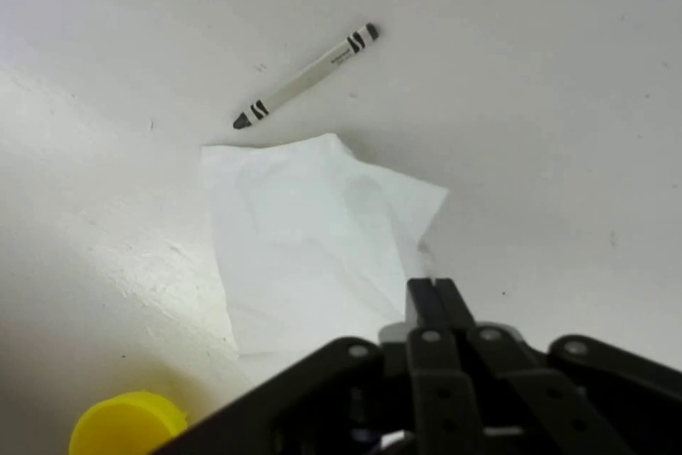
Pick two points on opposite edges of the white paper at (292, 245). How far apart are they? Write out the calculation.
Actual size ≈ 12.2 cm
Opposite edges: (216, 259), (432, 221)
Apparent size = √((432 − 216)² + (259 − 221)²) = 219 px
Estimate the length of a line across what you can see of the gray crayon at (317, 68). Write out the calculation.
Actual size ≈ 9.1 cm
Opposite edges: (234, 128), (377, 26)
Apparent size = √((377 − 234)² + (128 − 26)²) = 176 px
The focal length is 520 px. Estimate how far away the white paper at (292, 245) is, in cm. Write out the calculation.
Depth = focal length × actual size ÷ apparent size = 520 × 12.2 ÷ 219 = 29.0 cm
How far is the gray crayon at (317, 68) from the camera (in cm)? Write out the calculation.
Depth = focal length × actual size ÷ apparent size = 520 × 9.1 ÷ 176 = 26.9 cm
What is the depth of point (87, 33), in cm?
28.5
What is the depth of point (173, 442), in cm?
9.2
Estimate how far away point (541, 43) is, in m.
0.265
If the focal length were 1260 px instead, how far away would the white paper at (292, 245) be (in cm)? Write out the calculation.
Depth = focal length × actual size ÷ apparent size = 1260 × 12.2 ÷ 219 = 70.2 cm
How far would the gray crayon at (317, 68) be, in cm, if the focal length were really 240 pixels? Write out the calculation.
Depth = focal length × actual size ÷ apparent size = 240 × 9.1 ÷ 176 = 12.4 cm
